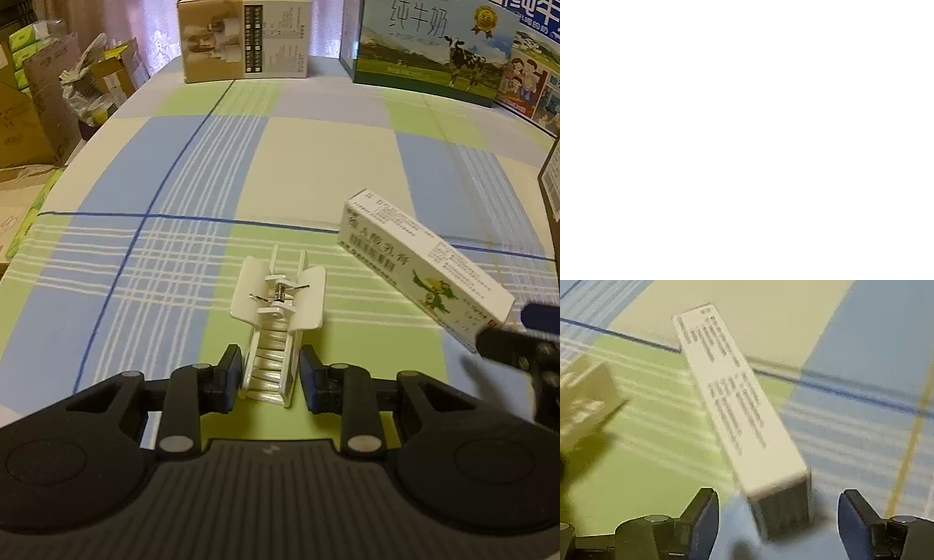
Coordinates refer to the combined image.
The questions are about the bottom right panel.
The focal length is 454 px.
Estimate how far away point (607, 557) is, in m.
0.09
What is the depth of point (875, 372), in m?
0.25
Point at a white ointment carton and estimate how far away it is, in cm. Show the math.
Position in the image: (743, 411)
Endpoints: (715, 434), (774, 407)
Size in pixels = √((774 - 715)² + (434 - 407)²) = 65 px
Actual size ≈ 2.7 cm
Distance from the camera = focal length × actual size / size in pixels = 454 × 2.7 / 65 = 18.9 cm
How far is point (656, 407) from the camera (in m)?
0.24
